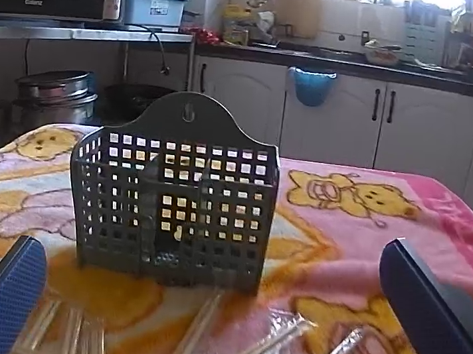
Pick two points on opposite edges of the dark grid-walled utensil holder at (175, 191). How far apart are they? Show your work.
True span ~ 17.5 cm
Edge pixels: (71, 171), (275, 204)
Apparent span = sqrt((275 - 71)**2 + (204 - 171)**2) = 207 px
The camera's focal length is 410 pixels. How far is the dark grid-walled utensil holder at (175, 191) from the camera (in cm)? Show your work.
Distance from the camera = focal length * true span / apparent span = 410 * 17.5 / 207 = 34.7 cm
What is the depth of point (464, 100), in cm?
138.0
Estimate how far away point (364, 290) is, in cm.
35.0
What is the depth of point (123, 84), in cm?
180.9
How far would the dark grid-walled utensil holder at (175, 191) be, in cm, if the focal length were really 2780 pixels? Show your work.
Distance from the camera = focal length * true span / apparent span = 2780 * 17.5 / 207 = 235.0 cm
